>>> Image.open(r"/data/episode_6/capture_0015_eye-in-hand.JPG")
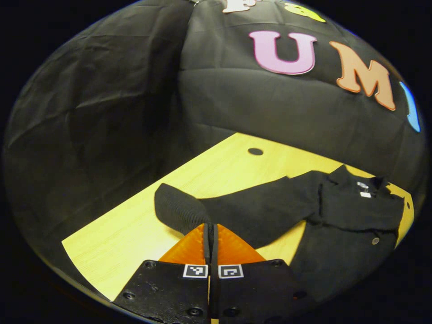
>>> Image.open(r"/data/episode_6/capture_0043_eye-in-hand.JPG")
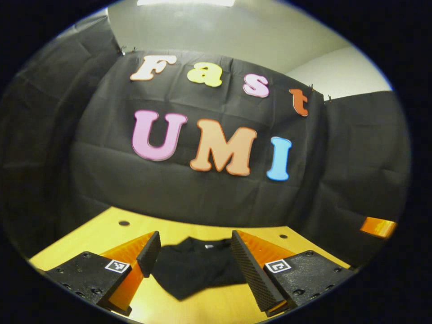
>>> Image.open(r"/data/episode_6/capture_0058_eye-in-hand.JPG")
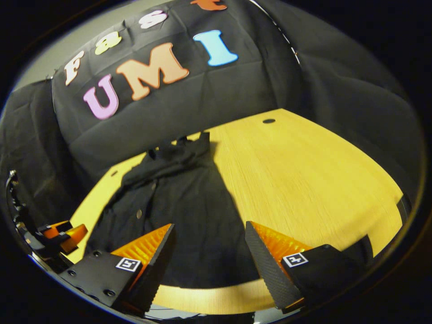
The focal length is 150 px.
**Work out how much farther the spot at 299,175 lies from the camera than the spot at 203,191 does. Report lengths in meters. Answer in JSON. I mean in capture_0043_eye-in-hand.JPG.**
{"result_m": 0.132}

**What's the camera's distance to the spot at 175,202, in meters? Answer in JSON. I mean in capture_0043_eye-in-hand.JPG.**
{"result_m": 0.683}

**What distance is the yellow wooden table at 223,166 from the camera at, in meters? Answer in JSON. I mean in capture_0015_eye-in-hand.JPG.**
{"result_m": 0.372}

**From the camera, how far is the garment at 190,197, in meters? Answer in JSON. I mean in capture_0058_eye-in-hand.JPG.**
{"result_m": 0.307}

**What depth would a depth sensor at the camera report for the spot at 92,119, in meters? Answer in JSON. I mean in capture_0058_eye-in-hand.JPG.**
{"result_m": 0.693}

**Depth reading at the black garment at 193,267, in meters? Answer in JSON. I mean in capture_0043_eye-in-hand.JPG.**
{"result_m": 0.294}

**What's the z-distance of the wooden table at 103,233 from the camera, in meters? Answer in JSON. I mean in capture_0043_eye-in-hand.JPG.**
{"result_m": 0.329}

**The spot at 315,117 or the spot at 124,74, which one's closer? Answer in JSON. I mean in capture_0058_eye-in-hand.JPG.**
{"result": "spot at 124,74"}

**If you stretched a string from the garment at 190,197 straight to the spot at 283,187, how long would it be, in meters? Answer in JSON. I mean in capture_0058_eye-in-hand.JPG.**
{"result_m": 0.196}

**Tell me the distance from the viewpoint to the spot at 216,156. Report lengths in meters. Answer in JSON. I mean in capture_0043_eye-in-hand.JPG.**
{"result_m": 0.729}

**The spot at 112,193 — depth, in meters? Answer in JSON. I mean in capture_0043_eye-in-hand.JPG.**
{"result_m": 0.600}

